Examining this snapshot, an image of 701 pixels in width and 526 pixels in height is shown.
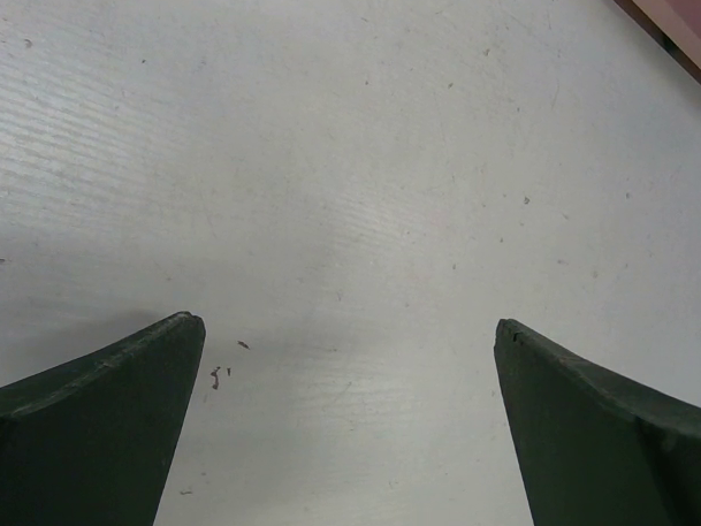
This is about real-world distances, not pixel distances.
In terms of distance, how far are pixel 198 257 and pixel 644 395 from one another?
14.9 centimetres

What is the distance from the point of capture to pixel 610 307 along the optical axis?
1.166ft

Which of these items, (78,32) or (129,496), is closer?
(129,496)

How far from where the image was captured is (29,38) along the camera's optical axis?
152 mm

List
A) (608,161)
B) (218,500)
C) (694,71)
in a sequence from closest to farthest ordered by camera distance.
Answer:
1. (218,500)
2. (608,161)
3. (694,71)

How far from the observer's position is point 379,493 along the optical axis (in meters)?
0.24

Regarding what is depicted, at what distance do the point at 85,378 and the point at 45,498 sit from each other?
0.070 ft

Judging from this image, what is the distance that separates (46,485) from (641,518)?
9.1 cm

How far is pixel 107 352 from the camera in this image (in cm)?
10.8

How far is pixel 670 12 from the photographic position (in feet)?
1.04

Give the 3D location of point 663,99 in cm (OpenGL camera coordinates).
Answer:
(24.2, 12.6, -37.6)

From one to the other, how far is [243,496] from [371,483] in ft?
0.22

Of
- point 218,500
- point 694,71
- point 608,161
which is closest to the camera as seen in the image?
point 218,500

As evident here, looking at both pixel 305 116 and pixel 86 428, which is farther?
pixel 305 116

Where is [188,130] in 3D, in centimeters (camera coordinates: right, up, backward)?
(-5.8, 4.7, -18.0)

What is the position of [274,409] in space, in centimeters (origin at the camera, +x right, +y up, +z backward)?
(-3.2, -6.1, -20.8)

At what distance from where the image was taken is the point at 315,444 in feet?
0.72

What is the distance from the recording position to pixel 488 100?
0.871ft

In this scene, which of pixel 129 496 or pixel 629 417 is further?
pixel 129 496

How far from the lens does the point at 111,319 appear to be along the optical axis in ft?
0.56

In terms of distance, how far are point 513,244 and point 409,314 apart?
86 mm

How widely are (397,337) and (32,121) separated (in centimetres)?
16.9

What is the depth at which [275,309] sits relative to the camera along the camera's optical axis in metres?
0.20
